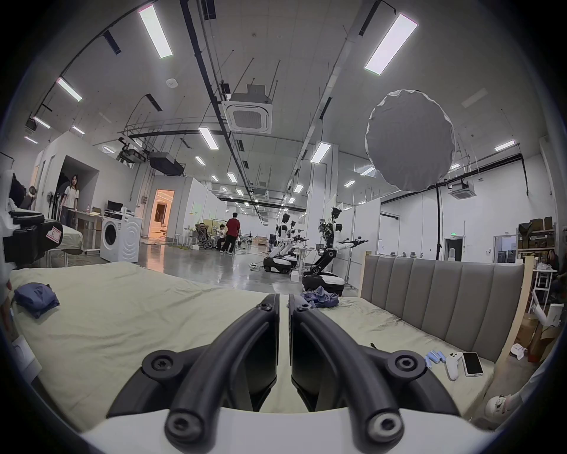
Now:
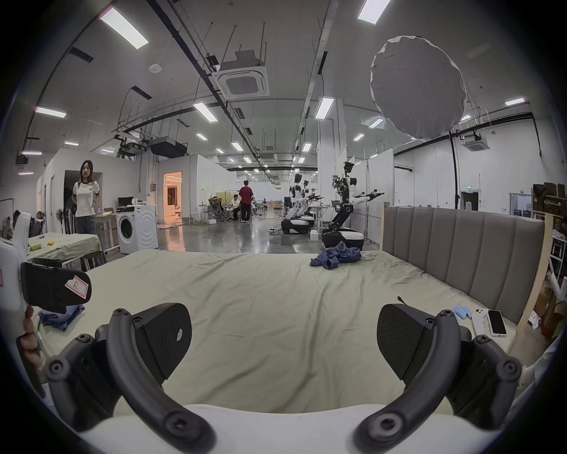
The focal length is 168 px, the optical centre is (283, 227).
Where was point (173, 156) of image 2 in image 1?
[169, 173]
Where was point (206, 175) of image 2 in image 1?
[197, 199]
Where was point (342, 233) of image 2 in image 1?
[323, 277]
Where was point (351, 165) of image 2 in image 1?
[338, 211]
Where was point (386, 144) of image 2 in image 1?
[375, 192]
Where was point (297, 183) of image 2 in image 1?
[284, 222]
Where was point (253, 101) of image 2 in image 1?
[254, 136]
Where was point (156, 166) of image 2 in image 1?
[151, 180]
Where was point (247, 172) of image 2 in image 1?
[238, 204]
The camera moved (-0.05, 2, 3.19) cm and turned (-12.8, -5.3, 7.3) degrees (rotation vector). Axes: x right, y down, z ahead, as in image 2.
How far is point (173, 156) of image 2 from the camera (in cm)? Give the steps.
Same point in image 1: (169, 173)
Lens distortion: too large to triangulate
Estimated depth ≈ 642.5 cm
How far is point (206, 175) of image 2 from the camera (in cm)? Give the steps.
Same point in image 1: (197, 199)
Lens distortion: too large to triangulate
Estimated depth ≈ 740.3 cm
